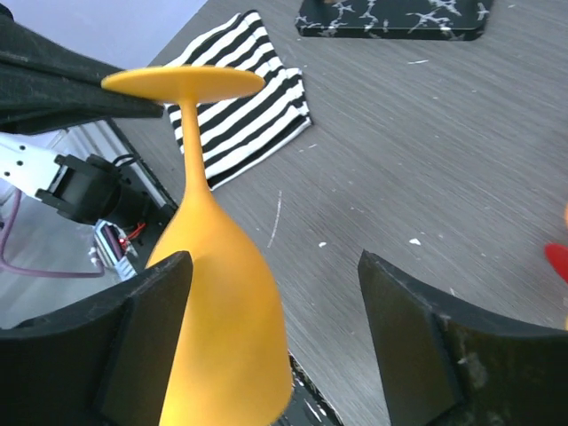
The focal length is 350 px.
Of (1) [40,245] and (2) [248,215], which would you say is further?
(1) [40,245]

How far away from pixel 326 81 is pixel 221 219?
39.2cm

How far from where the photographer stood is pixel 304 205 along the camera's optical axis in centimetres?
45.1

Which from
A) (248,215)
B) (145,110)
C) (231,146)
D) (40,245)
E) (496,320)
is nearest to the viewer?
(496,320)

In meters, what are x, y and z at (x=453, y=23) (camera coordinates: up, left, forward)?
(0.239, -0.216, 0.426)

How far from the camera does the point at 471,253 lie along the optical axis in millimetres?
361

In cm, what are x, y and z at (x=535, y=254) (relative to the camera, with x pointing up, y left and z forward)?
(-3.7, -25.3, 34.0)

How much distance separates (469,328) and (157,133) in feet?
1.996

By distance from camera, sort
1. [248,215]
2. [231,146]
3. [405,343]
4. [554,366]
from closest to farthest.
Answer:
[554,366], [405,343], [248,215], [231,146]

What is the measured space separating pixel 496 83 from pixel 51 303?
719 mm

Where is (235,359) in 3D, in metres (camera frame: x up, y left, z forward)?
(-0.063, 0.019, 0.154)

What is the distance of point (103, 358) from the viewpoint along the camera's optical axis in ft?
0.248

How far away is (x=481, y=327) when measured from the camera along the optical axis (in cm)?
6.7

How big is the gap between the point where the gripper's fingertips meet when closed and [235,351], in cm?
4.6

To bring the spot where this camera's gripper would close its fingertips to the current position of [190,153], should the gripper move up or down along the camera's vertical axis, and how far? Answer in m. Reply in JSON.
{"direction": "up", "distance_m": 0.049}

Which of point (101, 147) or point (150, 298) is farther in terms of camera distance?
point (101, 147)

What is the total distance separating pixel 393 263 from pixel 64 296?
1.699ft

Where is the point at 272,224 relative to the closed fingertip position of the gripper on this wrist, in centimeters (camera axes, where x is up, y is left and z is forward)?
(0.8, 0.7, 31.1)

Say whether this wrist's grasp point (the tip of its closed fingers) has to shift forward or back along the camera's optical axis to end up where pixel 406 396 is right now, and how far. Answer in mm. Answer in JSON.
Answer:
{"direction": "back", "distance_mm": 54}

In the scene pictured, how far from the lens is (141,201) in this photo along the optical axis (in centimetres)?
52.2

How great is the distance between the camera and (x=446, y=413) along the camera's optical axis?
0.076 m

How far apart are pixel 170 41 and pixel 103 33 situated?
12.1 cm

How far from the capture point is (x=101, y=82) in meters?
0.147

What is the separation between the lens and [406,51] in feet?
1.514

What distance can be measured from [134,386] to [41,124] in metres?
0.148

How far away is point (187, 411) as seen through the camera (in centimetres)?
15.1
